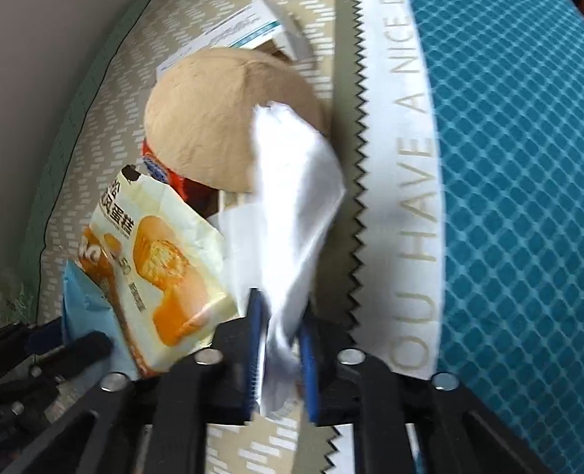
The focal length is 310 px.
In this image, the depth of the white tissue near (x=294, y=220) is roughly 9cm.
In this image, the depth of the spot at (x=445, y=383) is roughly 6cm.
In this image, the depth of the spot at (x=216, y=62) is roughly 13cm.
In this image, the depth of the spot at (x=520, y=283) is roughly 12cm.
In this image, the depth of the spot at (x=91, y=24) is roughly 33cm.
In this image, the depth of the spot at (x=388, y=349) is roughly 13cm.
